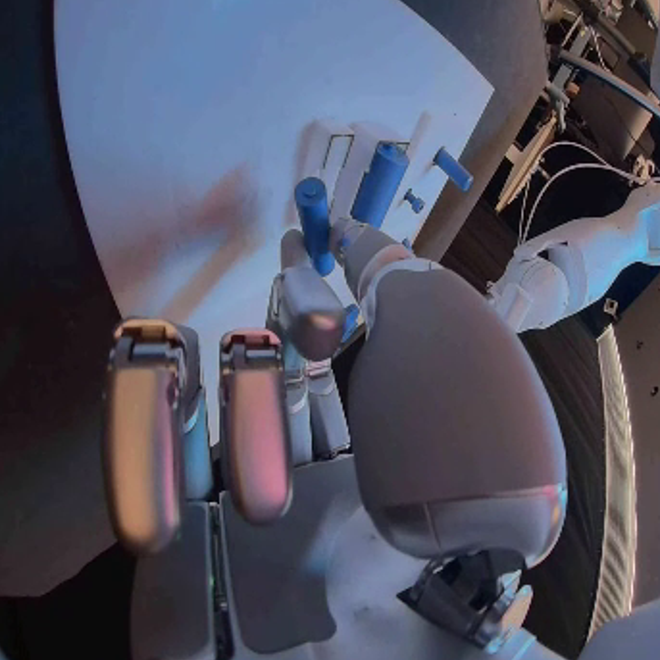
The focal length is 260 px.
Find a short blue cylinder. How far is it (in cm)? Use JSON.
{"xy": [381, 181], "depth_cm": 15.8}
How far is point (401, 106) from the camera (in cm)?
16.4
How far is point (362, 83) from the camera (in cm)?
12.7
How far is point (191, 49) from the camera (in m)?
0.061
